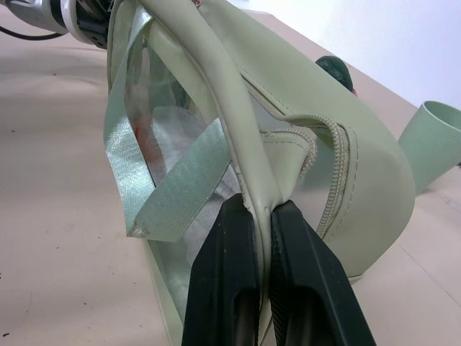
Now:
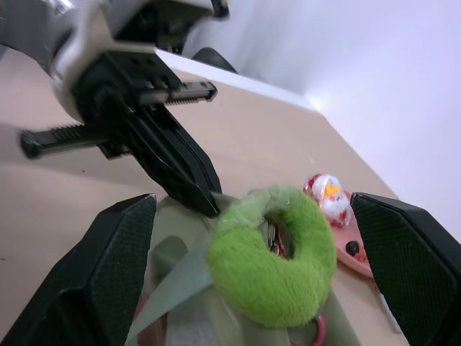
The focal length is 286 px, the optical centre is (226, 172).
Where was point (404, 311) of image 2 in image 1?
on the gripper
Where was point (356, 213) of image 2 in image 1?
on the gripper
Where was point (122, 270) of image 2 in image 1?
on the gripper
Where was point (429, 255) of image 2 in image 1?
on the gripper
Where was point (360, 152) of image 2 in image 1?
[309, 33]
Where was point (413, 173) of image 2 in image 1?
[357, 35]
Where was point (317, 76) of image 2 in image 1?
out of view
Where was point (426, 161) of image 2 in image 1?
[366, 19]
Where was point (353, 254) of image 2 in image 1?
hidden
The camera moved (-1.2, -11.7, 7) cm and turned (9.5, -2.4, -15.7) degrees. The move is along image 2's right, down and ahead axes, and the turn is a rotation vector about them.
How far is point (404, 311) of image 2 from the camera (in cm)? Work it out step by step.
In image 1: it moves with the camera, so can't triangulate
Estimated depth ≈ 7.4 cm
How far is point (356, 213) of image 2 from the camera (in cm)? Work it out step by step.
In image 1: it moves with the camera, so can't triangulate
Estimated depth ≈ 10.0 cm
